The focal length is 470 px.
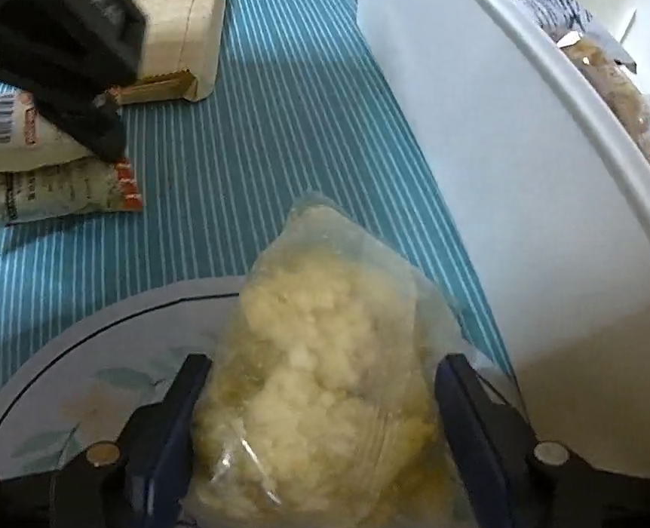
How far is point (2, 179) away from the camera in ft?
0.45

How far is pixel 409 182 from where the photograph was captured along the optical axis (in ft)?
0.59

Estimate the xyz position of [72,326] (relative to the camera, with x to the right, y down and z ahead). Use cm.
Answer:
(-8.4, 2.1, 13.7)

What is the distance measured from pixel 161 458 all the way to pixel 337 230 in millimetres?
79

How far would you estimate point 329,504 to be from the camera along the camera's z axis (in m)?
0.10

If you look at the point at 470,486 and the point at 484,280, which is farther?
the point at 484,280

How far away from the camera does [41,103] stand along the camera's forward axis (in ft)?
0.36

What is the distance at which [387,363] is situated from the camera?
111mm

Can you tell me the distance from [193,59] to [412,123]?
0.336 ft

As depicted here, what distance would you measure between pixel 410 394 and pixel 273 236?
3.04 inches

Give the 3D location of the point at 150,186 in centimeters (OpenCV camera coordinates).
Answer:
(-6.7, -2.9, 16.8)

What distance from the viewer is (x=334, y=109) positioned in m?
0.20

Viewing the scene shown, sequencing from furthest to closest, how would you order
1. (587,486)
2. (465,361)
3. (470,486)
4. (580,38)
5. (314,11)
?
(314,11), (580,38), (465,361), (470,486), (587,486)

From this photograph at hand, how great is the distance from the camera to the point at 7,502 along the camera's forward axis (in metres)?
0.06

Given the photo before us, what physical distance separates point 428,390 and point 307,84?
0.15 meters

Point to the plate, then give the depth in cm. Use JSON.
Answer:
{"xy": [38, 425], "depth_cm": 11.9}

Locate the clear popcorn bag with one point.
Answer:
(324, 388)

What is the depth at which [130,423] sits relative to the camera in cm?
8.8

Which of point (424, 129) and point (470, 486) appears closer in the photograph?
point (470, 486)
